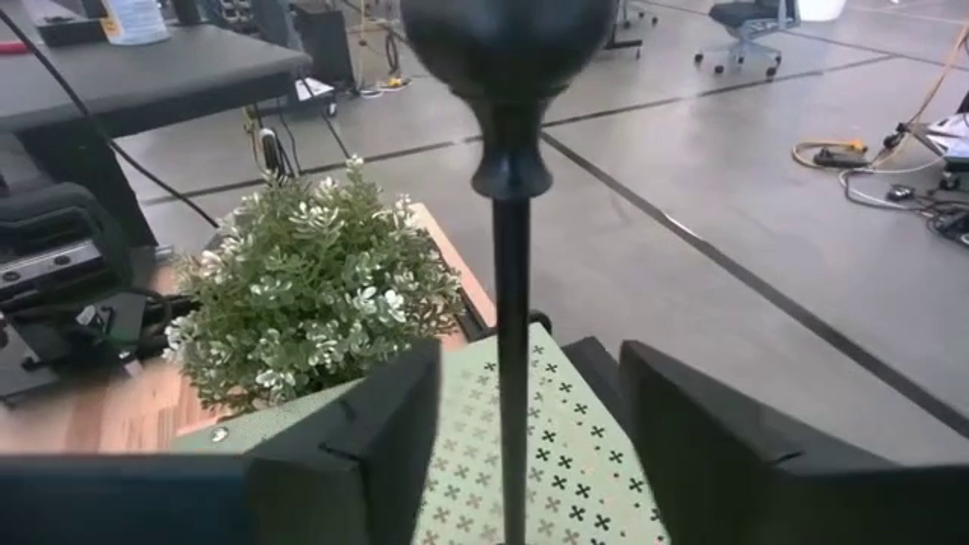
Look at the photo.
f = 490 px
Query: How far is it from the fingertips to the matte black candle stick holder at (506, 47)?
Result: Approx. 67 mm.
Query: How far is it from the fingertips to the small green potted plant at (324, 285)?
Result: Approx. 207 mm.
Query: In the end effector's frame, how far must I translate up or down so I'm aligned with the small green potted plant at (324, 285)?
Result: Down 51 mm.
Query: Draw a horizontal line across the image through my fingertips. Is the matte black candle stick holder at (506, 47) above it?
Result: Yes.
